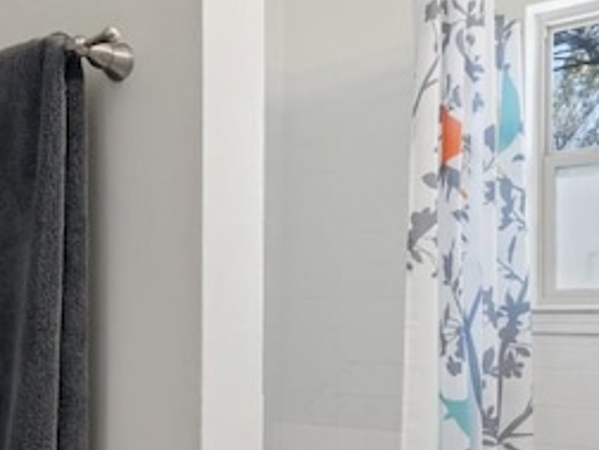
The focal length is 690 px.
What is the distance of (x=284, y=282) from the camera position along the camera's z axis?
8.21 ft

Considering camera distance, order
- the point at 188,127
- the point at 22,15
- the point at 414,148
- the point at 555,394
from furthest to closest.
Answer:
the point at 555,394, the point at 414,148, the point at 22,15, the point at 188,127

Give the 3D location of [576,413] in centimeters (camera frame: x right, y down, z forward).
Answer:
(77, 54, 202)

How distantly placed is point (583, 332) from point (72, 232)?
1.63m

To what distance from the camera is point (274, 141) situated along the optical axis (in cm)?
250

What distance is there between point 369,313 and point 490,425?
636 mm

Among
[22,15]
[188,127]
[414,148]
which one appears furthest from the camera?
[414,148]

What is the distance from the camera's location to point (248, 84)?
906 millimetres

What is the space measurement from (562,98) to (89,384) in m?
1.88

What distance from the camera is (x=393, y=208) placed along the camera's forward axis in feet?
7.65

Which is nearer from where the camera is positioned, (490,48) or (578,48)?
(490,48)

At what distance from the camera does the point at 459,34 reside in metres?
1.82

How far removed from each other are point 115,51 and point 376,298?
5.19 ft

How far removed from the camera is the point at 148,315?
0.85 m

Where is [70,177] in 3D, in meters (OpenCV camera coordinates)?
(-0.29, -0.06, 0.86)

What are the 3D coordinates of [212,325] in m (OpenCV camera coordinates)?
(-0.11, 0.12, 0.82)

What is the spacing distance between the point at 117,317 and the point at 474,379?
1.06 meters

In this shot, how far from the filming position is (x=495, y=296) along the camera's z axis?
73.5 inches

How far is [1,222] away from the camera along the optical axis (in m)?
0.88

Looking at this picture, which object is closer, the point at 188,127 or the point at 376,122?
the point at 188,127

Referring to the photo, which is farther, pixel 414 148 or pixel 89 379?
pixel 414 148

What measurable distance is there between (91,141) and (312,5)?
1746 mm

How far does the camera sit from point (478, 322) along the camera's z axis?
173 cm
